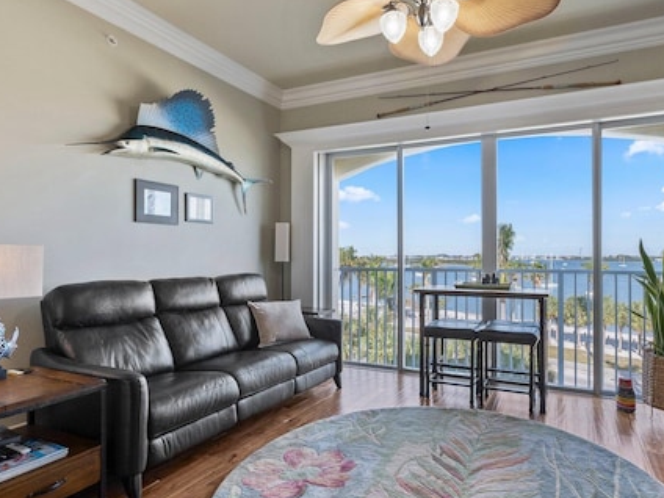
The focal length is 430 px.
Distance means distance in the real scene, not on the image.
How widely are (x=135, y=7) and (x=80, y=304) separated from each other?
7.05ft

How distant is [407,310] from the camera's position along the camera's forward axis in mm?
4327

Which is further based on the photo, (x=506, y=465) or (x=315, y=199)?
(x=315, y=199)

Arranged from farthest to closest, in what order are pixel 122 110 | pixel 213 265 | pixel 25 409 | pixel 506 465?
pixel 213 265, pixel 122 110, pixel 506 465, pixel 25 409

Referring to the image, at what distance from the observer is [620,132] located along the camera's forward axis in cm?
330

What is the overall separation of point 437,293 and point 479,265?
2.60 ft

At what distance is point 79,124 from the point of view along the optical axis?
10.00 feet

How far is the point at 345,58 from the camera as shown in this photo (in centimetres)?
386

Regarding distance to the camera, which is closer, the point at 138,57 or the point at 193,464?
the point at 193,464

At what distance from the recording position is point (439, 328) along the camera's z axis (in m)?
3.35

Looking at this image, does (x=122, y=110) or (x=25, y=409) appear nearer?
(x=25, y=409)

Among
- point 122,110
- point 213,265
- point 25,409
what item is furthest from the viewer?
point 213,265

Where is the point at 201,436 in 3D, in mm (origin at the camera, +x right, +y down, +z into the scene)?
(-715, 1053, 2488)

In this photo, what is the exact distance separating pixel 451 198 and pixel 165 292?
2.66 m

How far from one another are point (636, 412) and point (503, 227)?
179cm

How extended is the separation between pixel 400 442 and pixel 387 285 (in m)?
2.11

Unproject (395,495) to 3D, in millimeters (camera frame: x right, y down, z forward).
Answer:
(313, 1176, 1997)

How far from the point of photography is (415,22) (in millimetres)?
2256

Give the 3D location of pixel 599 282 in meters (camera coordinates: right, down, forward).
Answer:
(2.26, 0.28, 3.35)

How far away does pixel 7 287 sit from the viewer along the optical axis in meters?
2.04

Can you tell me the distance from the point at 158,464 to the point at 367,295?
2739 mm

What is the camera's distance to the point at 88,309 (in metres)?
2.75

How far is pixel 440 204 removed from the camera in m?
4.16
